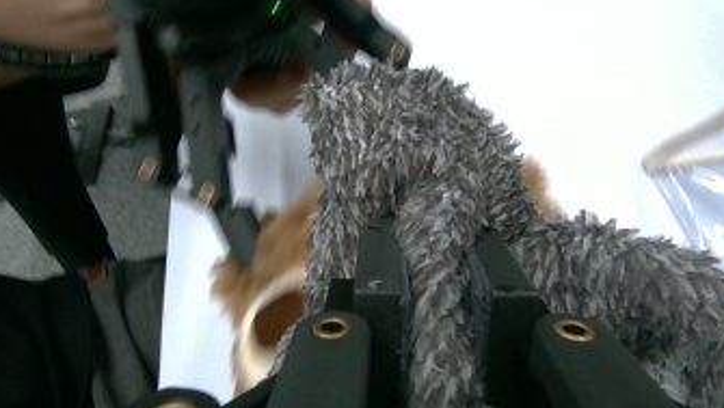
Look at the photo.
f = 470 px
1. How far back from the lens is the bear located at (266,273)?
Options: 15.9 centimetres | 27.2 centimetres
15.9 centimetres
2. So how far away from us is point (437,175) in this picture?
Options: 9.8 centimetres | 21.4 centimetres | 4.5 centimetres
9.8 centimetres
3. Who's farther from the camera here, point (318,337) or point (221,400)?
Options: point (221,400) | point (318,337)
point (221,400)
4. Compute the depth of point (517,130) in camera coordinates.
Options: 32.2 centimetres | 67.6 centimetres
32.2 centimetres
